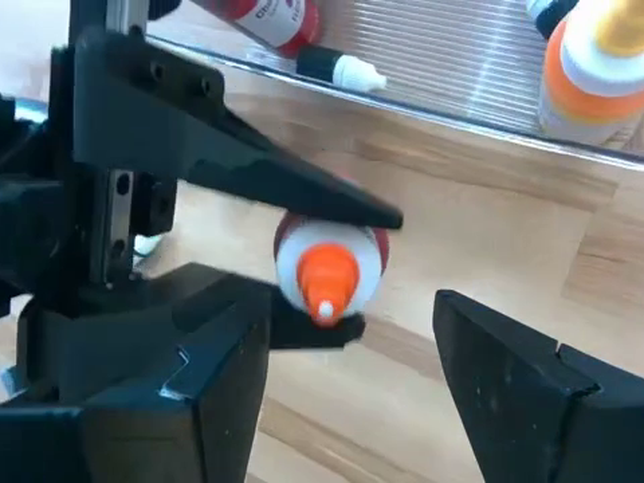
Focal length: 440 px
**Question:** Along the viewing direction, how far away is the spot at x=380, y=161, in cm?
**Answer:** 23.5

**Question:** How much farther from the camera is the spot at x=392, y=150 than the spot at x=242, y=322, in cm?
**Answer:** 14.6

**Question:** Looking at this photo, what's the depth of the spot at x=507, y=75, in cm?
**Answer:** 20.6

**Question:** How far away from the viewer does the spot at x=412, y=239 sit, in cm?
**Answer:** 23.0

